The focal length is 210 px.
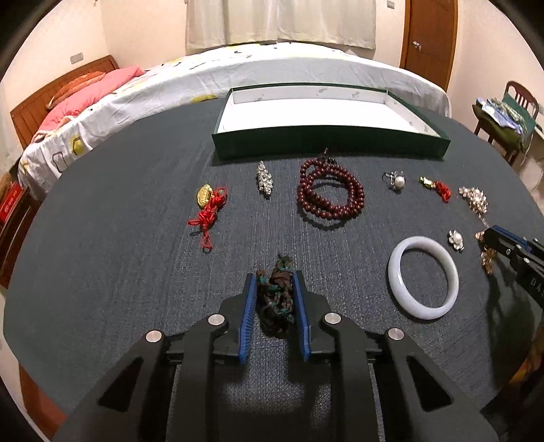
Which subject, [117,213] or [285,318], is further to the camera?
[117,213]

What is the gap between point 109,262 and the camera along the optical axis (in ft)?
0.497

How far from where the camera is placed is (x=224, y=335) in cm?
7.1

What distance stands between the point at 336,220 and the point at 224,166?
13.7 cm

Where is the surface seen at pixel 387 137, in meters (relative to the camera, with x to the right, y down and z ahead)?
(0.138, -0.110, 0.211)

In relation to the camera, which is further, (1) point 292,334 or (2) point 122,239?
(2) point 122,239

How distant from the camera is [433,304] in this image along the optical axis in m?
0.116

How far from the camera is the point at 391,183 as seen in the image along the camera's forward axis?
188 mm

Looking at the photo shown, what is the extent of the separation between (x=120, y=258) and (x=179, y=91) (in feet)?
1.752

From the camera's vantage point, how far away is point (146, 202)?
0.647 feet

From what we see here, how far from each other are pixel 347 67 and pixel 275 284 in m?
0.611

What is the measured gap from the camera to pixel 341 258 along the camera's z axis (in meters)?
0.148

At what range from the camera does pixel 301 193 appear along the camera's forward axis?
17.6 cm

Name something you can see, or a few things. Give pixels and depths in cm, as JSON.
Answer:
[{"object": "dark woven-cloth worktop", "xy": [101, 238], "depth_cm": 17.1}]

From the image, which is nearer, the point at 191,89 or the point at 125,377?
the point at 125,377

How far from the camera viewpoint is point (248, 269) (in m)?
0.146

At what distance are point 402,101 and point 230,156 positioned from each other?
13.88 inches

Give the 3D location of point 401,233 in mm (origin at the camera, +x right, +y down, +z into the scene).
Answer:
(110, 5, 157)
